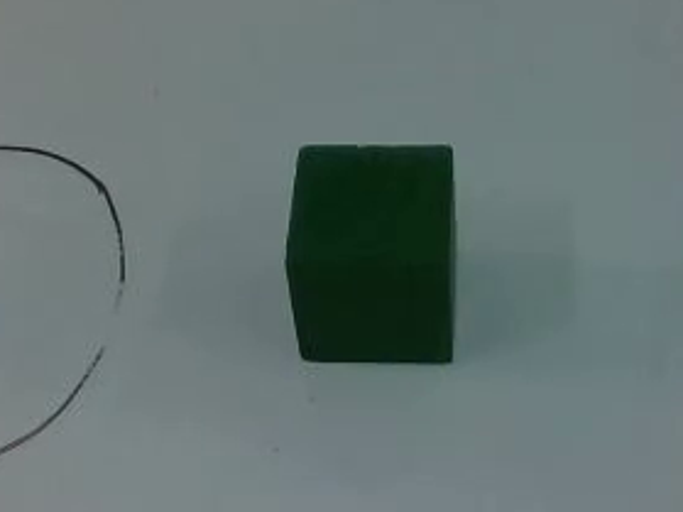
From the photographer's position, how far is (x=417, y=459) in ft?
1.454

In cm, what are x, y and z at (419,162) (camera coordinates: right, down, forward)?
(2.4, -2.8, 45.1)

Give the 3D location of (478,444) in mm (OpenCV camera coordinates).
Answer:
(41, 57, 444)

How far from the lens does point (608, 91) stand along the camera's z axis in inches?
21.24

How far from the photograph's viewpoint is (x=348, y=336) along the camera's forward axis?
0.458 m

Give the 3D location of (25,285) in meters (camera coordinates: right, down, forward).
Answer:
(-0.106, 0.010, 0.506)

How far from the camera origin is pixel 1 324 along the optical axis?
496 millimetres

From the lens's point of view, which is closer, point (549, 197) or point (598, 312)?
point (598, 312)

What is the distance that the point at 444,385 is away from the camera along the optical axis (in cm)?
46.0

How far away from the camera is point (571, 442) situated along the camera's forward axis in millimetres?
441

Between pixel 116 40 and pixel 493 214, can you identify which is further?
pixel 116 40

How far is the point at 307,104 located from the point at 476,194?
78mm

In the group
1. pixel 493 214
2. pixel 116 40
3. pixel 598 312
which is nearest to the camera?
pixel 598 312

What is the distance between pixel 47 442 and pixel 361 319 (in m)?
0.104

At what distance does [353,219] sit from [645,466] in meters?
0.112

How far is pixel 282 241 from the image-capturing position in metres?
0.507

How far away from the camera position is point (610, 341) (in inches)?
18.28

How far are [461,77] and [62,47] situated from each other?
0.157 m

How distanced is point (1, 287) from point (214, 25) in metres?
0.143

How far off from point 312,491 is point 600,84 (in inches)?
7.73

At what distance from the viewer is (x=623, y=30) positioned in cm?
56.0

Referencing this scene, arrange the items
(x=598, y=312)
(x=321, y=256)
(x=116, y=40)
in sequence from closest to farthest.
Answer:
1. (x=321, y=256)
2. (x=598, y=312)
3. (x=116, y=40)

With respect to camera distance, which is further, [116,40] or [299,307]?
[116,40]
